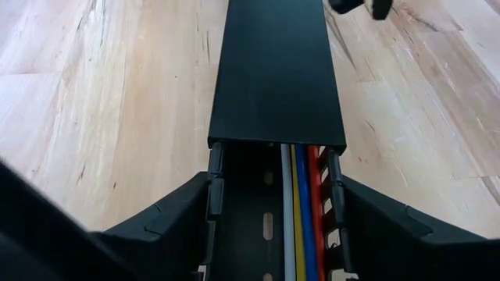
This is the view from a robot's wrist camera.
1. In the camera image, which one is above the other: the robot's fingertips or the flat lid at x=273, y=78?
The flat lid at x=273, y=78
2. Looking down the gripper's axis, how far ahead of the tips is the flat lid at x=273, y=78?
About 0.9 cm
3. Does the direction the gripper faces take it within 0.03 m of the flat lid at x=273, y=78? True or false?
False
